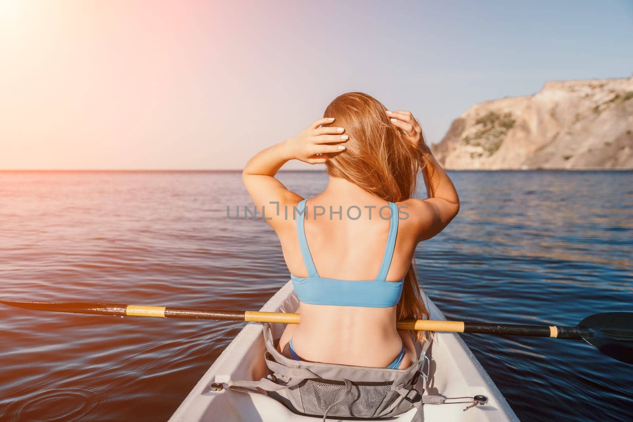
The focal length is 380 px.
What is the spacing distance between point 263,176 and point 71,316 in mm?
4772

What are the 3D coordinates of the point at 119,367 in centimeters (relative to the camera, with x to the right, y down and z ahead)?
(-213, 169, 405)

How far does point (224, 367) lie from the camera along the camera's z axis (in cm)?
238

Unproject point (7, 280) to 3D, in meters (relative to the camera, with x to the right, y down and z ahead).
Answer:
(-5.93, 1.33, 7.20)

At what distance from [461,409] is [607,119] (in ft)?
283

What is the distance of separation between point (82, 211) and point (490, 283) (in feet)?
62.5

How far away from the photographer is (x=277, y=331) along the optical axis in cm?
327

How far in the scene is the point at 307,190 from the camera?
1441 inches

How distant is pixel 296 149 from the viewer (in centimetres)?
213

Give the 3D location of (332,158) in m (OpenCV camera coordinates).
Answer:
(0.08, -0.27, 1.97)

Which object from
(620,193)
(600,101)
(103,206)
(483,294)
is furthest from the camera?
(600,101)

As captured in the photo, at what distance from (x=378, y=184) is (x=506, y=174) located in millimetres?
77674

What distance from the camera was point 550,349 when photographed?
476 cm

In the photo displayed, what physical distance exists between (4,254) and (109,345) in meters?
7.13

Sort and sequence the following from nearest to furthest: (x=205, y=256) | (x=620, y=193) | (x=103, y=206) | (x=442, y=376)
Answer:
1. (x=442, y=376)
2. (x=205, y=256)
3. (x=103, y=206)
4. (x=620, y=193)

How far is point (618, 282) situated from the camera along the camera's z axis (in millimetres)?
7387

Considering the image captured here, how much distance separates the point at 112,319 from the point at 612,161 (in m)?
85.0

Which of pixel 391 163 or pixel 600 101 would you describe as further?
pixel 600 101

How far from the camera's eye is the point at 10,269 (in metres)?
7.95

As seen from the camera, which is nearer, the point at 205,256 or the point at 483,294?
the point at 483,294

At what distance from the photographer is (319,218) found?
1861 mm

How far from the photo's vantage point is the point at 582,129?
240ft
